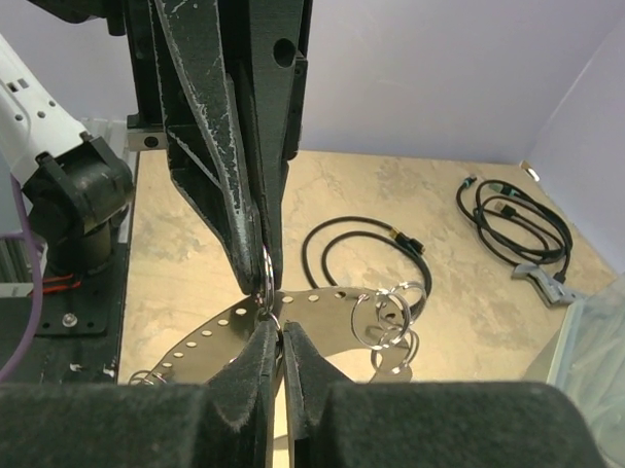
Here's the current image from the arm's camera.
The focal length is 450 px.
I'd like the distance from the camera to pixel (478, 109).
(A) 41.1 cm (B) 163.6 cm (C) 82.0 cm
(C) 82.0 cm

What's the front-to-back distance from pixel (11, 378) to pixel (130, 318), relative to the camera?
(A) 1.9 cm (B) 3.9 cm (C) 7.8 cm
(C) 7.8 cm

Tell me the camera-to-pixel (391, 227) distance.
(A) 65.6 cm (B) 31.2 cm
(A) 65.6 cm

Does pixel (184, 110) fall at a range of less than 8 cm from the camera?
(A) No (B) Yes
(A) No

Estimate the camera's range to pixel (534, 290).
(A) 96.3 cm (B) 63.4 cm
(B) 63.4 cm

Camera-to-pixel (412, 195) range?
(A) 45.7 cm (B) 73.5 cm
(B) 73.5 cm

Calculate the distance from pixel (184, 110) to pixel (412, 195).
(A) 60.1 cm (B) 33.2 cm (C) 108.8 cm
(A) 60.1 cm

